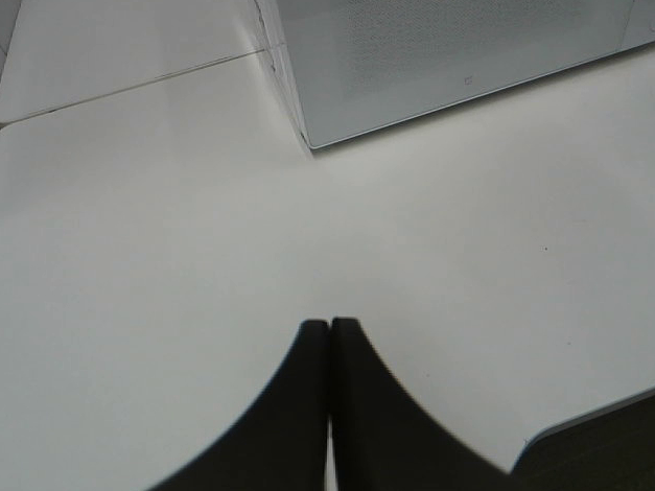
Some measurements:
Input: Estimate the distance from the camera to the spot at (294,397).
Output: The camera is 8.4 centimetres from the spot at (294,397).
Input: The spot at (44,217) or the spot at (341,336): which one is nearer the camera?
Output: The spot at (341,336) is nearer.
Input: What's the depth to the spot at (445,20)?
Output: About 46.4 centimetres.
Input: How much extra depth does the spot at (97,91) have over the spot at (410,417)?
Output: I'd say 63.2 centimetres.
Input: distance the spot at (445,20) and the spot at (97,91)
Output: Roughly 49.2 centimetres.
Input: Between the spot at (294,397) and the spot at (625,419), how far is it?
Output: It's about 34.2 centimetres.
